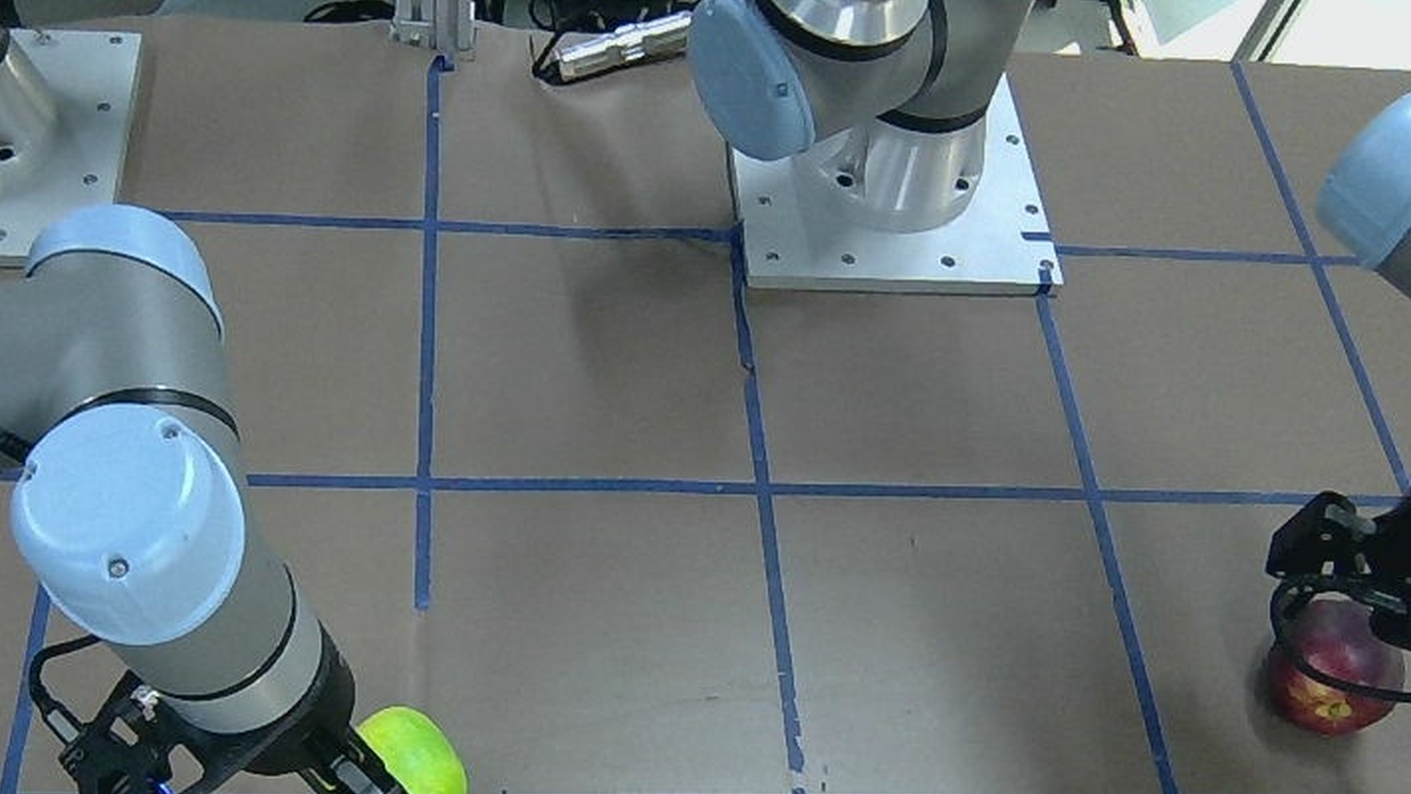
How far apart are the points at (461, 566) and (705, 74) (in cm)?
37.2
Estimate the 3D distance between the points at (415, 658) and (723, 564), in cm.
22.1
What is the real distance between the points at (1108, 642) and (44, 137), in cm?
87.6
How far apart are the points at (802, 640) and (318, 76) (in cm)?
64.0
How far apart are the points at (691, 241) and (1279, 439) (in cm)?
46.4
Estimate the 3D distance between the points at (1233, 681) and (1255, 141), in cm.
54.6
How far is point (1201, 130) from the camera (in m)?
1.188
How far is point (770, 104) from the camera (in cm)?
90.0
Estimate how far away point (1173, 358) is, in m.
1.056
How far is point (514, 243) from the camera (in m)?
1.090
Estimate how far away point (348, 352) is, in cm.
102.9
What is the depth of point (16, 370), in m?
0.538
